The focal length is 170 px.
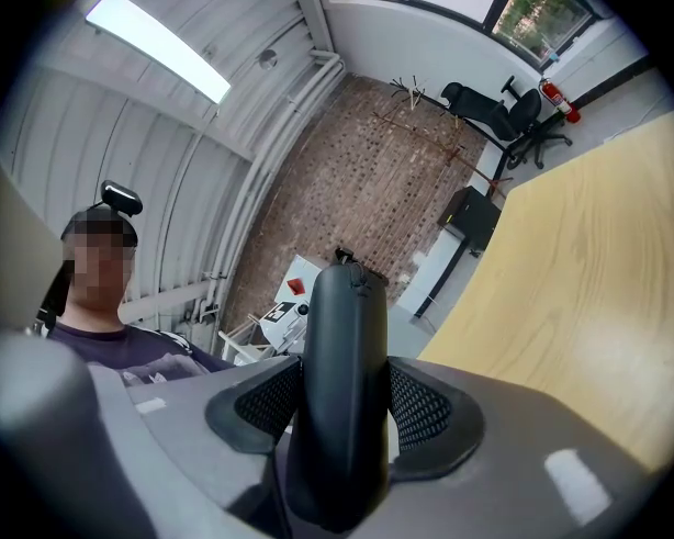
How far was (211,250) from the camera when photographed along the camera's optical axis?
2071 millimetres

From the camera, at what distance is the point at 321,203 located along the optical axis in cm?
194.4

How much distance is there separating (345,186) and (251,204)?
1164 mm

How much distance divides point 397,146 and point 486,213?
126.4 centimetres

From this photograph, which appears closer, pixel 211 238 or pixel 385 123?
pixel 385 123

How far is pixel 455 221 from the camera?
1284mm

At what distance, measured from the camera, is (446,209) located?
1516 millimetres

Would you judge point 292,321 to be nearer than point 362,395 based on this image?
No

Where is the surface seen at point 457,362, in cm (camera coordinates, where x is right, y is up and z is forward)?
(24.2, -18.8, 26.0)

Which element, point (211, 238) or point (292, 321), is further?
point (211, 238)

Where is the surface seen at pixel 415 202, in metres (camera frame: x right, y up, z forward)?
(0.901, 0.781, 1.732)

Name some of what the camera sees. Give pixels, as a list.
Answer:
- case [340, 363]

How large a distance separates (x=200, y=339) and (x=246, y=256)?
161.5 cm

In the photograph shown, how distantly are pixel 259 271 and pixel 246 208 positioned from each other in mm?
878

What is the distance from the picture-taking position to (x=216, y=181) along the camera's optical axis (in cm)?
159.6

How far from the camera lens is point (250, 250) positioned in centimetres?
222.0

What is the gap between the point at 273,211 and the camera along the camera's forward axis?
207.4 centimetres

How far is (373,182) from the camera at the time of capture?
1790 millimetres
